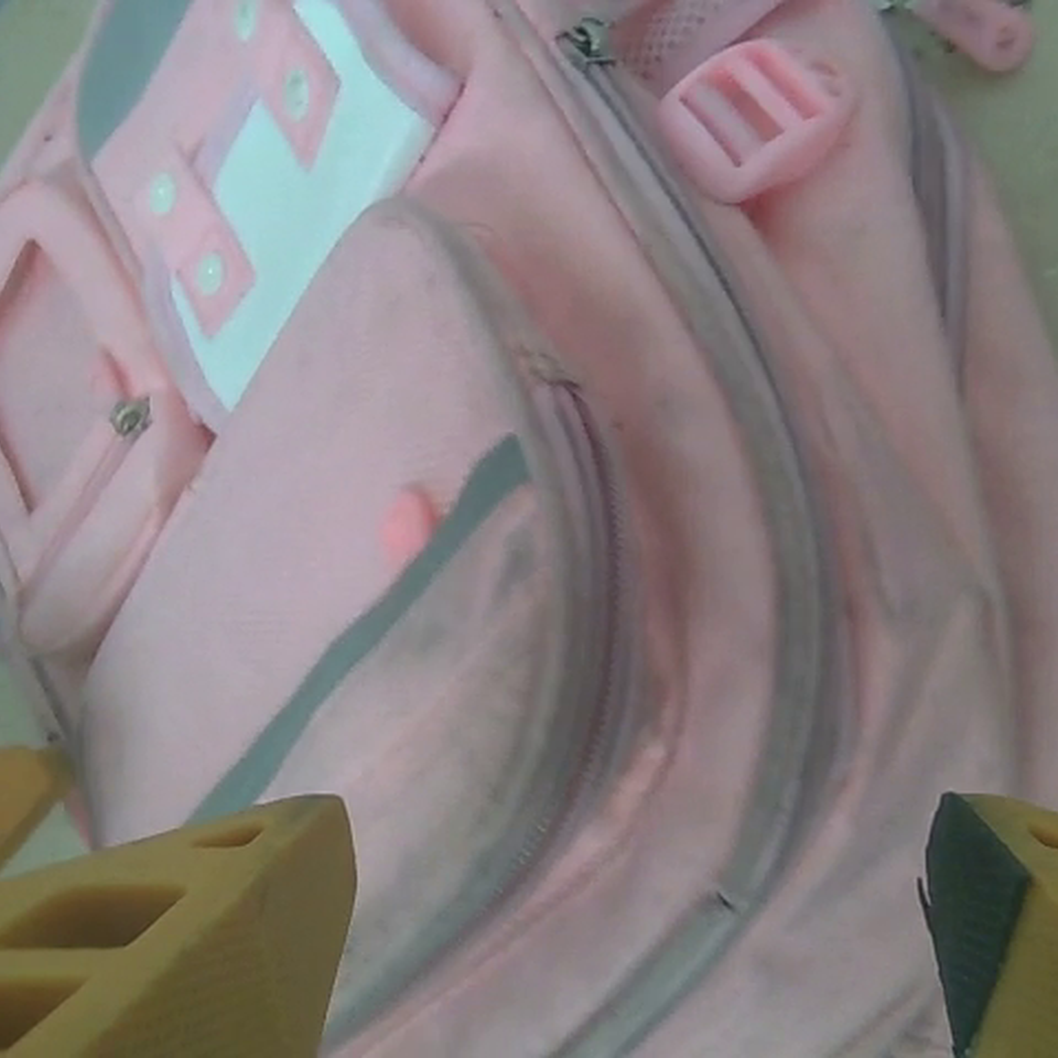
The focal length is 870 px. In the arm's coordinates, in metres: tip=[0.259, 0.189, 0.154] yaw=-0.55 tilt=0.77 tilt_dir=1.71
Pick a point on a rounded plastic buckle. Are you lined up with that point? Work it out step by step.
Rounded plastic buckle: pixel (752, 113)
Going straight down, the gripper lands at: (946, 710)
Gap right in the image ~ -0.025 m
Gap up in the image ~ 0.134 m
Image right, in the arm's axes = (cos(yaw), sin(yaw)) = (cos(-0.55), sin(-0.55)) = (0.853, -0.523)
Image up, in the arm's axes = (-sin(yaw), cos(yaw)) = (0.523, 0.853)
Move = gap right * image right + gap up * image up = -0.025 * (0.853, -0.523) + 0.134 * (0.523, 0.853) = (0.049, 0.127) m
New position = tip + move = (0.259, 0.189) + (0.049, 0.127) = (0.308, 0.316) m
Length of the move = sqrt(0.049**2 + 0.127**2) = 0.136 m
Lined up (within 0.02 m)? 0.136 >= 0.02, so no
